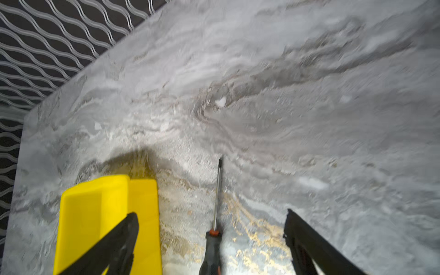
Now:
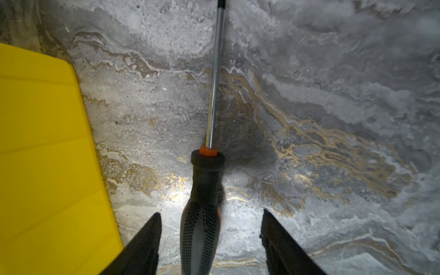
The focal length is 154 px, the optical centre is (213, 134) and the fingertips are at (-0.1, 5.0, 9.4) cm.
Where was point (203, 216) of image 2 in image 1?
[210, 271]
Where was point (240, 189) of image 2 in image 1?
[232, 258]
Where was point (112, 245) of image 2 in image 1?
out of view
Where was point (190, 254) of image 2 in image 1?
out of view
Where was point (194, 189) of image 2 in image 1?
[206, 256]
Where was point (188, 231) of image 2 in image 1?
out of view
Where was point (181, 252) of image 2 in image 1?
out of view
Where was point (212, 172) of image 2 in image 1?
[216, 245]
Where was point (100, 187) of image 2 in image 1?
[158, 249]
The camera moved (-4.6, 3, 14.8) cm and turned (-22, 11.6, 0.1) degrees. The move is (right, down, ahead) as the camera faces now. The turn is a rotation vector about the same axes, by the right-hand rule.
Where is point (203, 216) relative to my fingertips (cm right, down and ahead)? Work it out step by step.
Same point in image 1: (210, 271)
Lens distortion: small, but non-square pixels can throw off triangulation
Estimated depth ≈ 10.8 cm
Right of the camera ≈ -0.7 cm
Down from the camera ≈ 5.4 cm
From the fingertips = (right, down, depth) − fingertips = (-0.7, 5.4, 10.8) − (-0.1, 5.0, 9.4) = (-0.6, 0.4, 1.4) cm
Between the fingers? maybe
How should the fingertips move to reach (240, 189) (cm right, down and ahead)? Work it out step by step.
Same point in image 1: (232, 258)
Lens distortion: small
With the camera's turn undone = (232, 258) rotated by (22, -11.6, -0.1) degrees = (200, 180)
Shift in x = 200 − 240 = -40 px
Pixels from centre = 200 − 213 = -13 px
Depth = (focal length × move right − pixels from centre × move ahead) ÷ shift = (154 × (-4.6) − (-13) × 14.8) ÷ (-40) = (-708.4 − (-192.4)) ÷ (-40) = -516 ÷ (-40) = 12.9 cm
Right of the camera ≈ 2.2 cm
Down from the camera ≈ 4.4 cm
From the fingertips = (right, down, depth) − fingertips = (2.2, 4.4, 12.9) − (-0.1, 5.0, 9.4) = (2.3, -0.6, 3.5) cm
Between the fingers? no
